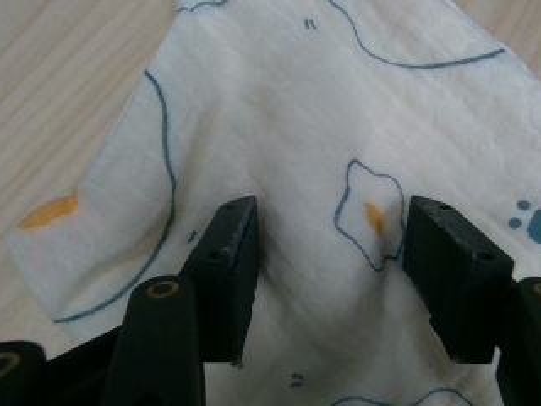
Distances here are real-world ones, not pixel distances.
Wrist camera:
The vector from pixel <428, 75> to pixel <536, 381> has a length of 9.4 cm.
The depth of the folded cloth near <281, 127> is 9.8 cm.
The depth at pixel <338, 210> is 9.3 cm.
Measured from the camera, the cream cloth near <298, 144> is 9.7 cm away.
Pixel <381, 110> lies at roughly 11.4 cm from the camera.
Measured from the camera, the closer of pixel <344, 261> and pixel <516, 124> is pixel <344, 261>.
